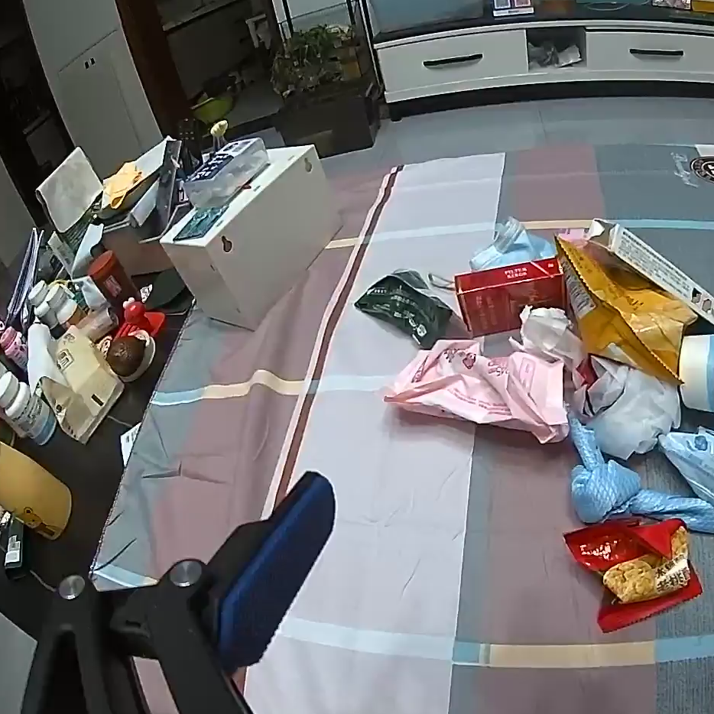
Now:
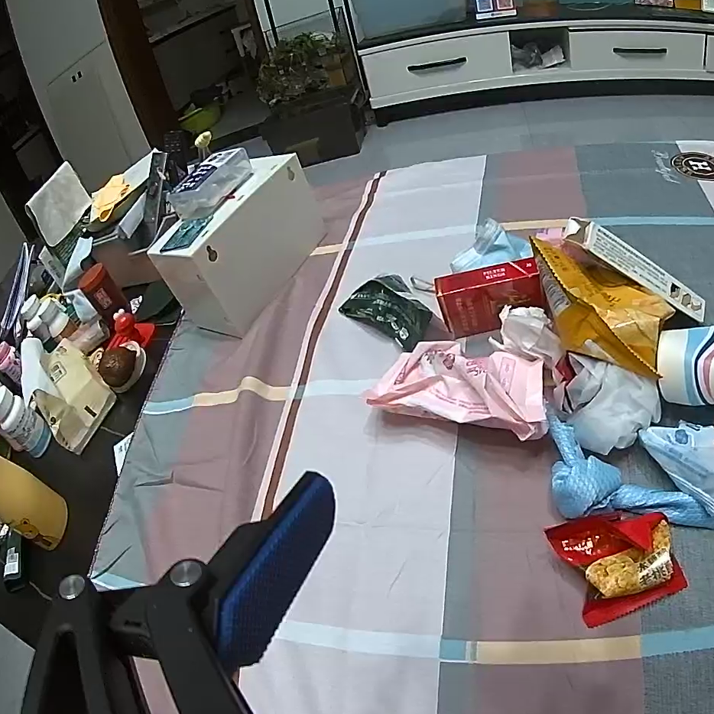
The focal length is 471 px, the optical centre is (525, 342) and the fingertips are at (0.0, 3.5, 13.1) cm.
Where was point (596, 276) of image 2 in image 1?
[619, 279]
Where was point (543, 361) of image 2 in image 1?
[563, 363]
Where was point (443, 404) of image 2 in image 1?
[462, 404]
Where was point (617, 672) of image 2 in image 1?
[630, 677]
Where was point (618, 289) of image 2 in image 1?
[641, 292]
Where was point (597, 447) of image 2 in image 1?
[617, 451]
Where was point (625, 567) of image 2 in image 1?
[642, 573]
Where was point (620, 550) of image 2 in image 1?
[637, 555]
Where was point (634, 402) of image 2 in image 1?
[655, 407]
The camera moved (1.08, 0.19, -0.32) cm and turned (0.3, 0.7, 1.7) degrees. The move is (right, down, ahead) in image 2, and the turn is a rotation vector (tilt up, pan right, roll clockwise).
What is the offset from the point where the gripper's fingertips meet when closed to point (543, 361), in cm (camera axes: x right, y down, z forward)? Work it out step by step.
Match in image 1: (563, 363)
Lens distortion: small
Corrected for the turn = (563, 363) rotated by (-0.3, -0.7, -1.7) degrees = (558, 364)
Parallax in x = 558 − 543 = 15 px
Pixels from centre = 558 − 525 = 33 px
Depth = (focal length × move right − pixels from centre × move ahead) ÷ parallax = (471 × 1.08 − 33 × (-0.32)) ÷ 15 = (508.68 − (-10.56)) ÷ 15 = 519.24 ÷ 15 = 34.6 cm
Right of the camera = (x − centre x) × depth ÷ focal length = (543 − 525) × 34.6 ÷ 471 = 1.3 cm
Down from the camera = (y − centre y) × depth ÷ focal length = (361 − 342) × 34.6 ÷ 471 = 1.4 cm
From the fingertips = (right, down, depth) − fingertips = (1.3, 1.4, 34.6) − (0.0, 3.5, 13.1) = (1.3, -2.1, 21.5) cm
If I closed now, would that point be between the fingertips? no
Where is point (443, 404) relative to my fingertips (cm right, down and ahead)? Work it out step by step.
Match in image 1: (462, 404)
Lens distortion: small
Corrected for the turn = (462, 404) rotated by (-0.3, -0.7, -1.7) degrees = (458, 409)
Parallax in x = 458 − 443 = 15 px
Pixels from centre = 458 − 525 = -67 px
Depth = (focal length × move right − pixels from centre × move ahead) ÷ parallax = (471 × 1.08 − (-67) × (-0.32)) ÷ 15 = (508.68 − 21.44) ÷ 15 = 487.24 ÷ 15 = 32.5 cm
Right of the camera = (x − centre x) × depth ÷ focal length = (443 − 525) × 32.5 ÷ 471 = -5.7 cm
Down from the camera = (y − centre y) × depth ÷ focal length = (404 − 342) × 32.5 ÷ 471 = 4.3 cm
From the fingertips = (right, down, depth) − fingertips = (-5.7, 4.3, 32.5) − (0.0, 3.5, 13.1) = (-5.7, 0.8, 19.4) cm
If I closed now, would that point be between the fingertips? no
